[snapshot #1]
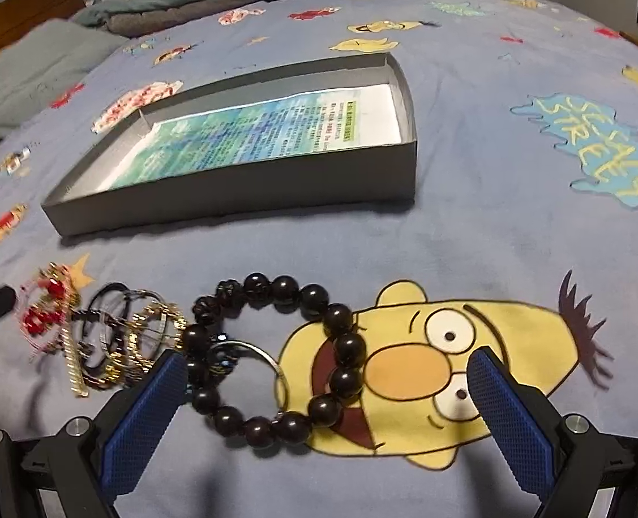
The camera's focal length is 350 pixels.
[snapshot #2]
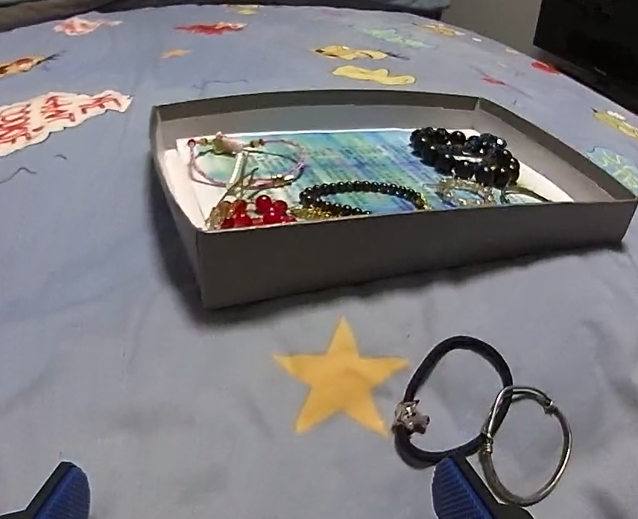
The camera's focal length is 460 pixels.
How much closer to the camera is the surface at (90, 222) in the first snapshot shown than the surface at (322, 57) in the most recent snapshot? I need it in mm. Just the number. 357
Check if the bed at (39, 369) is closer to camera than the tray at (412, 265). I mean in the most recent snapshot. Yes
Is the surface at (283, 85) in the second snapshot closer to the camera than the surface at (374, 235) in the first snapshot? No
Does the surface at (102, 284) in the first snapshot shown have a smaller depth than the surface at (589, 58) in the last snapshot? Yes
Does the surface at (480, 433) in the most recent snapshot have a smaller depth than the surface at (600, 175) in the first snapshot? Yes
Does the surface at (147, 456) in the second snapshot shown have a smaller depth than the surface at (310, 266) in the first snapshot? Yes
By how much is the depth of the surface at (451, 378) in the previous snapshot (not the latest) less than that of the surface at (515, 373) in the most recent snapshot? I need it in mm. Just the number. 45
